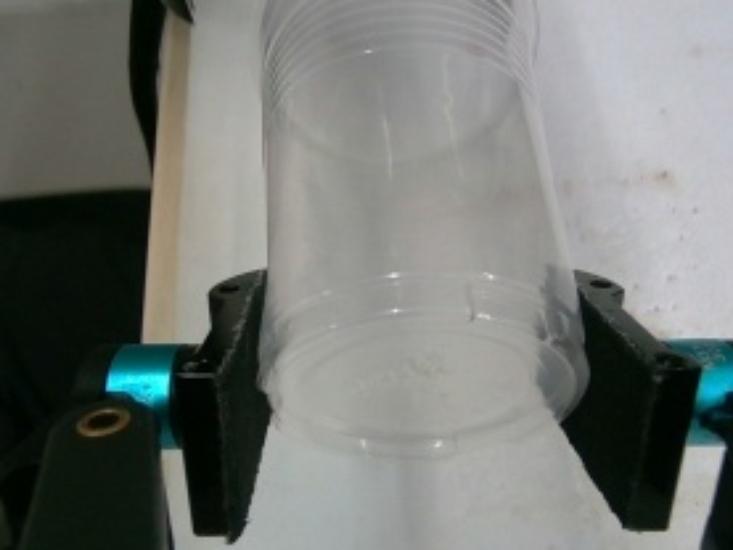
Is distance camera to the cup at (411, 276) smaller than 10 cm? Yes
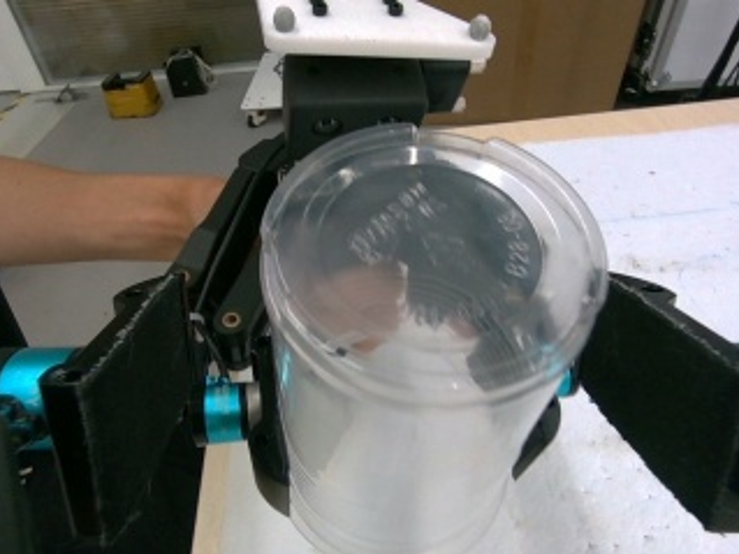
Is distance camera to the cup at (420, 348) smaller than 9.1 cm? Yes
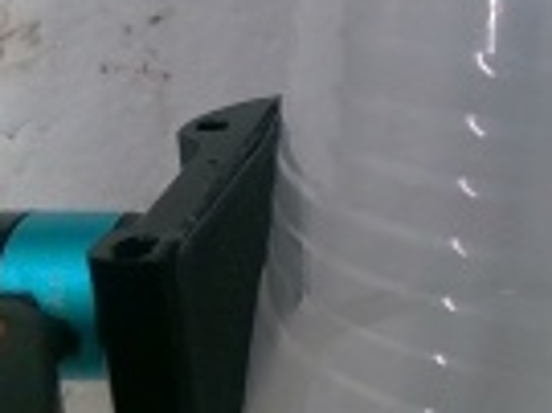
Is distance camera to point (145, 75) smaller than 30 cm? Yes
